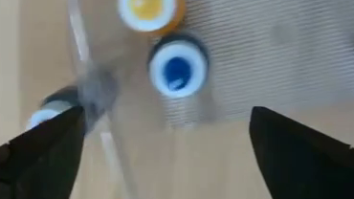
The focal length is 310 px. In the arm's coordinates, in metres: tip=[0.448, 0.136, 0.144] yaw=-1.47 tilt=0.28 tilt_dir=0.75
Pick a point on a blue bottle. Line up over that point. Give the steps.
Blue bottle: at (177, 70)
Where the gripper would land: (178, 92)
Error right in the image ≈ -0.001 m
Error up in the image ≈ 0.011 m
Image right, in the arm's axes = (cos(yaw), sin(yaw)) = (cos(-1.47), sin(-1.47)) = (0.101, -0.995)
Image up, in the arm's axes = (-sin(yaw), cos(yaw)) = (0.995, 0.101)
Move = error right × image right + error up × image up = -0.001 × (0.101, -0.995) + 0.011 × (0.995, 0.101) = (0.011, 0.002) m
Goal = tip + move = (0.448, 0.136) + (0.011, 0.002) = (0.459, 0.138) m
Distance to move = √(0.011² + 0.002²) = 0.011 m
Already lined up (within 0.02 m)? 0.011 < 0.02, so yes
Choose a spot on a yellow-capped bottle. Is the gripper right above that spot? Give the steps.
Yellow-capped bottle: at (147, 3)
Where the gripper would land: (178, 92)
Error right in the image ≈ -0.015 m
Error up in the image ≈ 0.044 m
Image right, in the arm's axes = (cos(yaw), sin(yaw)) = (cos(-1.47), sin(-1.47)) = (0.101, -0.995)
Image up, in the arm's axes = (-sin(yaw), cos(yaw)) = (0.995, 0.101)
Move = error right × image right + error up × image up = -0.015 × (0.101, -0.995) + 0.044 × (0.995, 0.101) = (0.042, 0.019) m
Goal = tip + move = (0.448, 0.136) + (0.042, 0.019) = (0.490, 0.155) m
Distance to move = √(0.042² + 0.019²) = 0.046 m
Lined up (within 0.02 m)? 0.046 ≥ 0.02, so no
